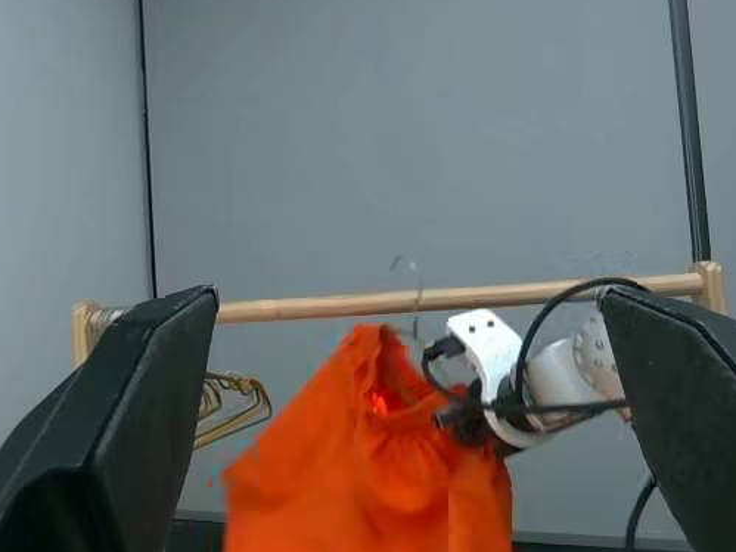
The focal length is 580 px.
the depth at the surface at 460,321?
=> Roughly 46.6 cm from the viewpoint.
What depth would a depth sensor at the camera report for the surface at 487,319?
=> It's roughly 46.4 cm from the lens.
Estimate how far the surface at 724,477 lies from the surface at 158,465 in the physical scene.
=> The distance is about 7.2 cm.
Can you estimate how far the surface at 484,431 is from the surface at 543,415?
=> It's about 5.5 cm.
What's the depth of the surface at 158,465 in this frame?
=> 7.4 cm from the camera.
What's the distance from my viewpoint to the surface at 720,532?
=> It's roughly 7.4 cm from the lens.
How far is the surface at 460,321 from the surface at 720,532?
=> Estimated: 39.3 cm.
